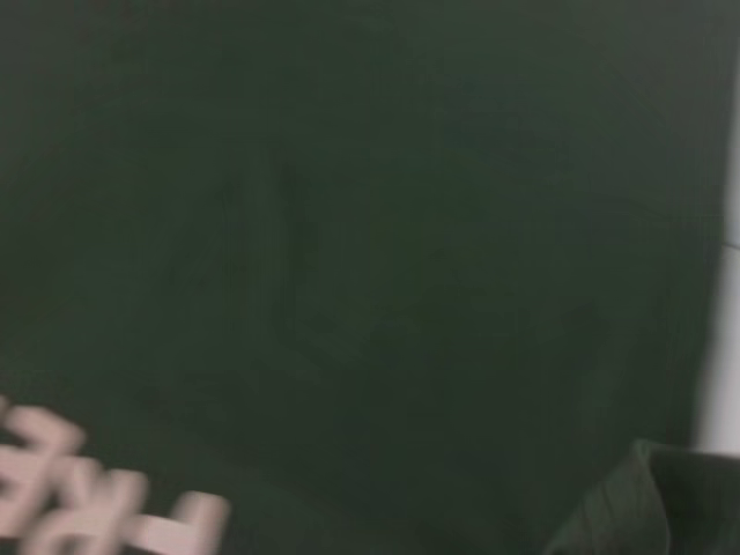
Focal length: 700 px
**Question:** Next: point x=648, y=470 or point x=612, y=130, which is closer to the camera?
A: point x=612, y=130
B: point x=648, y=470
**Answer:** B

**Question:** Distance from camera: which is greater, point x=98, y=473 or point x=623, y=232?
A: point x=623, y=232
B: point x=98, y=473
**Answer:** A

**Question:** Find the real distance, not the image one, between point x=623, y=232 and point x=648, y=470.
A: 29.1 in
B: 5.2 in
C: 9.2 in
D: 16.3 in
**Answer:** B

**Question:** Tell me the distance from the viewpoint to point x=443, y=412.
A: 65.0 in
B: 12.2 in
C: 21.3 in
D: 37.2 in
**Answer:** B

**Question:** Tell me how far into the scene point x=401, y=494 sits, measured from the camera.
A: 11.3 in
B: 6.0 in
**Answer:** A

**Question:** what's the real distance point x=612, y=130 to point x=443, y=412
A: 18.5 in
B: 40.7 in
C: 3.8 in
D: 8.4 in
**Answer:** D

